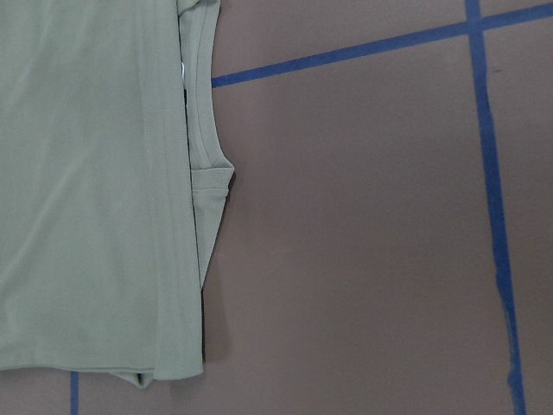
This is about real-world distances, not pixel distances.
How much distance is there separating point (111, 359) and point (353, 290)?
0.785ft

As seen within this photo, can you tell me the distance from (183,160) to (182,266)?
0.096 m

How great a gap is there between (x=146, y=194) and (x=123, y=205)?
0.029 metres

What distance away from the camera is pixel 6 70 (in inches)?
18.17

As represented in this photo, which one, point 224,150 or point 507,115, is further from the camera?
point 224,150

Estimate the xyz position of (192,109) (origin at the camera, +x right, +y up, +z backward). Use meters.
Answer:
(-0.080, 0.090, -0.373)

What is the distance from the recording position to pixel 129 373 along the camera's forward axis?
373 mm

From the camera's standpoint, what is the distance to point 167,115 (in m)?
0.376

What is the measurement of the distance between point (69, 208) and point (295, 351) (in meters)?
0.271

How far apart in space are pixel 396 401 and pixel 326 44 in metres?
0.289

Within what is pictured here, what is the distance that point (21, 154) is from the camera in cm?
44.3

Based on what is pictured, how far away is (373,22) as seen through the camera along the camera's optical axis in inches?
12.86

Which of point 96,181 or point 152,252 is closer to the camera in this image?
point 152,252

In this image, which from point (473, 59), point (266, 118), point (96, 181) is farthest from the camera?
point (96, 181)

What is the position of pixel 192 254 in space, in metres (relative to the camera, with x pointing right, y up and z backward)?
(-0.076, -0.043, -0.355)

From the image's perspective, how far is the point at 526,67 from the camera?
287 millimetres

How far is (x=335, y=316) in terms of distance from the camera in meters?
0.317

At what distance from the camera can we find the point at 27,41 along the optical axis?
0.456 meters

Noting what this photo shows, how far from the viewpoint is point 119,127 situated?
0.400m

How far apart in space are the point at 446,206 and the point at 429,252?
0.037 m

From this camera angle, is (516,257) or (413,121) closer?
(516,257)

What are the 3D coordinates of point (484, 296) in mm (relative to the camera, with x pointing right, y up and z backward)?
(147, -64, -284)

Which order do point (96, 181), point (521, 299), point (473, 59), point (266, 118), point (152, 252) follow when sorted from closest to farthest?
point (521, 299), point (473, 59), point (266, 118), point (152, 252), point (96, 181)
